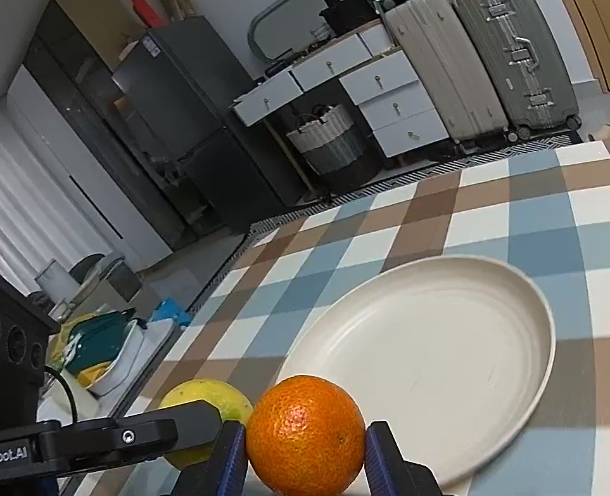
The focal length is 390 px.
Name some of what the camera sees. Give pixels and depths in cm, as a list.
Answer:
- plate (438, 356): 27.7 cm

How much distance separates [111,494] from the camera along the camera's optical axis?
344 millimetres

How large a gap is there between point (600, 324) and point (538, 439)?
0.10 m

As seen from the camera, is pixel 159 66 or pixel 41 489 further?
pixel 159 66

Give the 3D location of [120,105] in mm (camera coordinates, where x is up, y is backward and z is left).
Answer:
(1399, -3148, 1659)

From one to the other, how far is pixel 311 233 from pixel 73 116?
3.91 metres

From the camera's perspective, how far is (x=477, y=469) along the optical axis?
0.606 ft

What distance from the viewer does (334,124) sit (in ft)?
7.75

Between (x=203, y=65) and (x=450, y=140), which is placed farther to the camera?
(x=203, y=65)

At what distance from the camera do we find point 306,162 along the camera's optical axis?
2.85m

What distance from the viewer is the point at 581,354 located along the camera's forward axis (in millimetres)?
207

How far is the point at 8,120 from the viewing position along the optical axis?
340.2cm

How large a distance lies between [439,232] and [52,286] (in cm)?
189.0

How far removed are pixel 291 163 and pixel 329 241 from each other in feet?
8.17

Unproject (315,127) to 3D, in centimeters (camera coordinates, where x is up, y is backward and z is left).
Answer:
(75.7, -235.9, -6.2)

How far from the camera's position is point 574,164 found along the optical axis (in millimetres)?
403

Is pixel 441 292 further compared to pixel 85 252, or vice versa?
pixel 85 252

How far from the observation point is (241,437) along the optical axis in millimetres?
108
